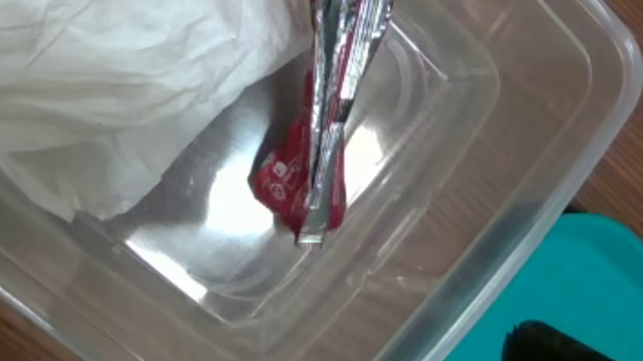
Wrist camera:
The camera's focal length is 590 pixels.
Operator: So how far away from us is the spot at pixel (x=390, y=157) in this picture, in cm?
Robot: 29.5 centimeters
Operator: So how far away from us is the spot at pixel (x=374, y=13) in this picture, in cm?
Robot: 20.4 centimeters
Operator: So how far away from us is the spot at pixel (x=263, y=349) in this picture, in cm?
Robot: 28.8 centimeters
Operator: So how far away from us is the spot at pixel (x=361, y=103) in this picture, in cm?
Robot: 28.5 centimeters
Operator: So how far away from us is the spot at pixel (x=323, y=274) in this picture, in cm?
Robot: 29.3 centimeters
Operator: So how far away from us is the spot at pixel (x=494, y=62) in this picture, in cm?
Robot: 29.1 centimeters
